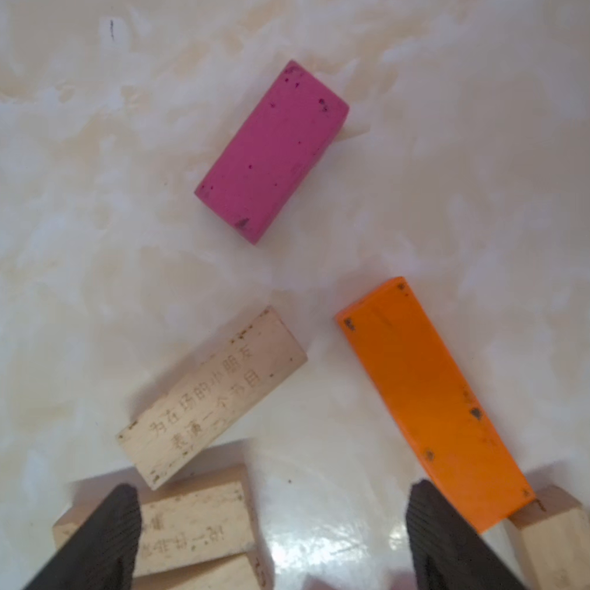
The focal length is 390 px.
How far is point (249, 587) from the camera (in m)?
0.147
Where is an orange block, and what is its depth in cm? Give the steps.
Position in the image: (436, 411)
Edges: (400, 427), (468, 386)
Size in the image = √((468 − 400)² + (427 − 386)²) = 79 px
True size ≈ 2.9 cm
Depth = focal length × true size ÷ size in the image = 390 × 2.9 ÷ 79 = 14.3 cm
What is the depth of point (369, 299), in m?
0.145
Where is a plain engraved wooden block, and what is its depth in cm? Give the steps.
Position in the image: (250, 365)
Edges: (134, 464), (289, 331)
Size in the image = √((289 − 134)² + (464 − 331)²) = 204 px
True size ≈ 7.5 cm
Depth = focal length × true size ÷ size in the image = 390 × 7.5 ÷ 204 = 14.3 cm
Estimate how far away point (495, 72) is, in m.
0.159
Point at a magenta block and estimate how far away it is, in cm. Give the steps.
Position in the image: (289, 129)
Edges: (222, 219), (322, 84)
Size in the image = √((322 − 222)² + (219 − 84)²) = 168 px
True size ≈ 6.0 cm
Depth = focal length × true size ÷ size in the image = 390 × 6.0 ÷ 168 = 13.9 cm
